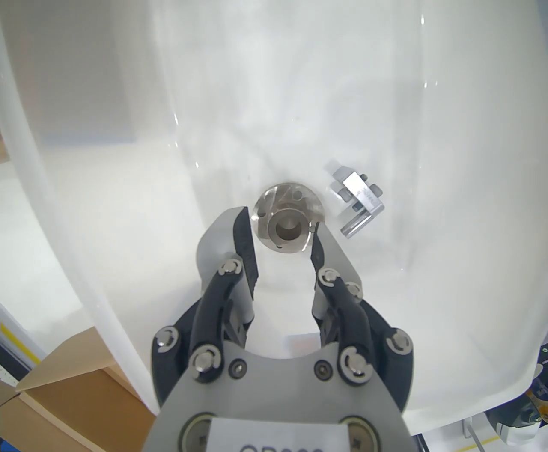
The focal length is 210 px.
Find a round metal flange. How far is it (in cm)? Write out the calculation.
Location: (286, 214)
Edge pixels: (267, 246), (306, 187)
Apparent size = √((306 − 267)² + (246 − 187)²) = 71 px
Physical size ≈ 5.1 cm
Depth = focal length × physical size ÷ apparent size = 210 × 5.1 ÷ 71 = 15.1 cm
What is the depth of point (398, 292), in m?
0.19
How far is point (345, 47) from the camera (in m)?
0.12
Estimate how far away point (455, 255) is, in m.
0.17
